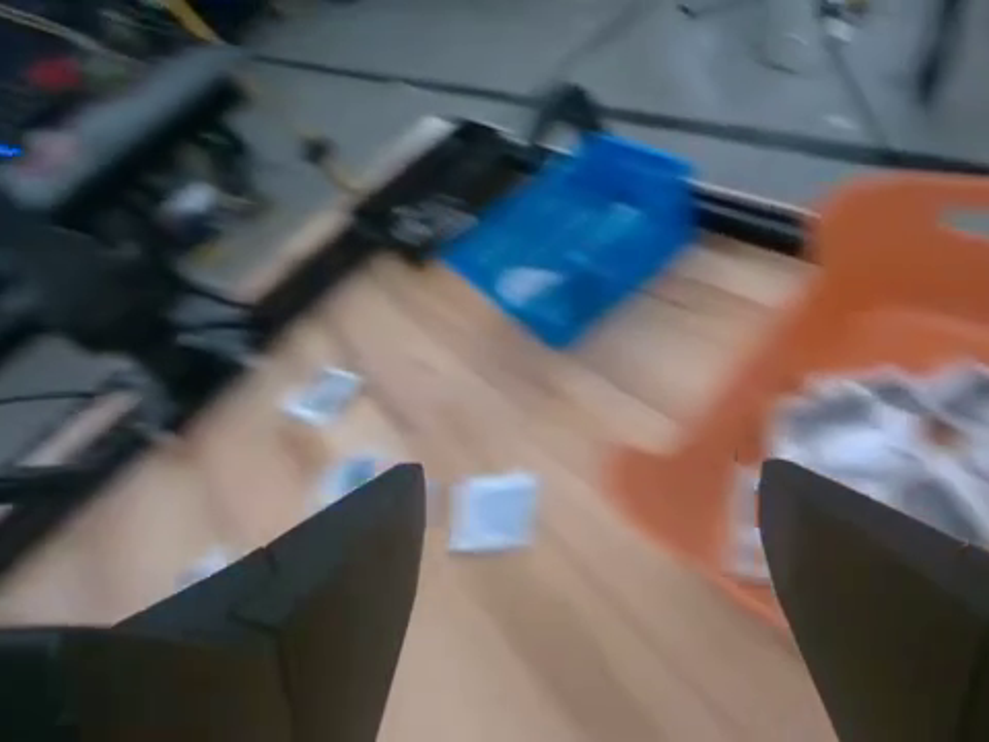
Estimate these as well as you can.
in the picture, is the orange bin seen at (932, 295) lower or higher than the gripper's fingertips Higher
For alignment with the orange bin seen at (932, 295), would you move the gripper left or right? Right
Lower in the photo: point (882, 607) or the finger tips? Point (882, 607)
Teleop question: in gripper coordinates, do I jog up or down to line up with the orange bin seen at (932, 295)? Down
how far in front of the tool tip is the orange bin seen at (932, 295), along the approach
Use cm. Around 21.9cm
